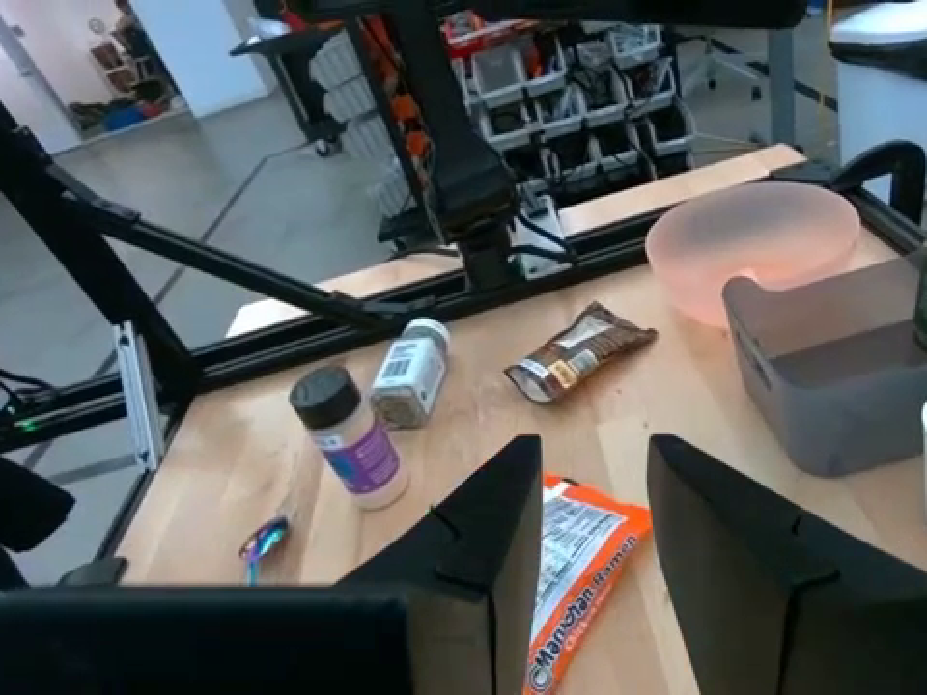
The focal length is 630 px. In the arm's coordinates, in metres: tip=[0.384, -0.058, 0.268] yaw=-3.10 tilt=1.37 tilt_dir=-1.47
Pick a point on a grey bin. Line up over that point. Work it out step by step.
Grey bin: pixel (877, 348)
Spot straight below the gripper: below the image
Offset right in the image ≈ 0.191 m
Offset up in the image ≈ 0.313 m
Image right, in the arm's axes = (cos(yaw), sin(yaw)) = (cos(-3.10), sin(-3.10)) = (-0.999, -0.042)
Image up, in the arm's axes = (-sin(yaw), cos(yaw)) = (0.042, -0.999)
Move = offset right * image right + offset up * image up = 0.191 * (-0.999, -0.042) + 0.313 * (0.042, -0.999) = (-0.178, -0.321) m
Target = tip + move = (0.384, -0.058) + (-0.178, -0.321) = (0.206, -0.379) m
Distance to move = sqrt((-0.178)^2 + (-0.321)^2) = 0.367 m
Lined up before the move (within 0.02 m)? 0.367 >= 0.02, so no
